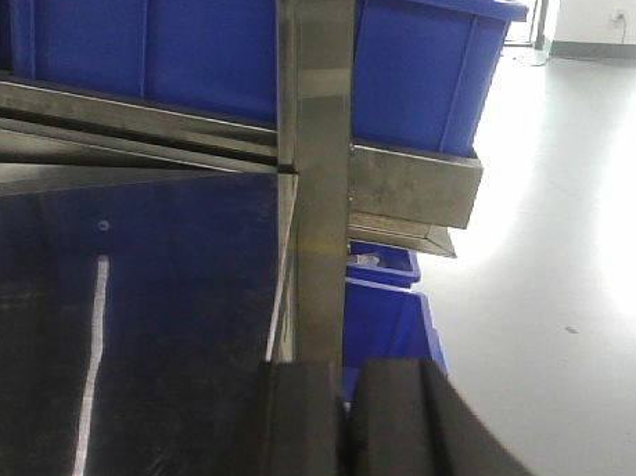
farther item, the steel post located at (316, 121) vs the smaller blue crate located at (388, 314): the smaller blue crate
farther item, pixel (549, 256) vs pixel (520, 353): pixel (549, 256)
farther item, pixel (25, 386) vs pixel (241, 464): pixel (25, 386)
